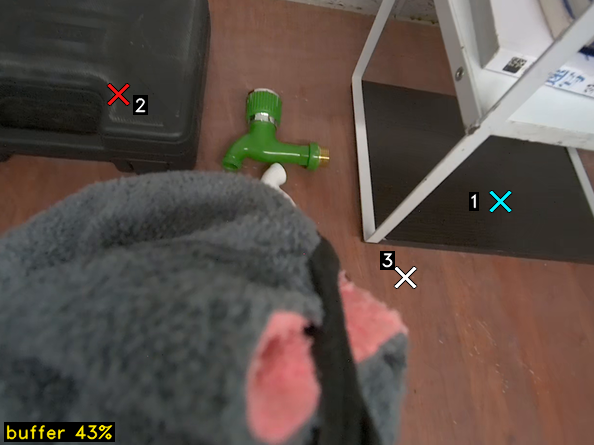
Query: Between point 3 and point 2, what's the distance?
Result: They're about 29.5 cm apart.
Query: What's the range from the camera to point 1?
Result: Its depth is about 37.2 cm.
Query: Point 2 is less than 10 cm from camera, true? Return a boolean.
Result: false
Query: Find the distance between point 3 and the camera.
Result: 32.0 cm or so.
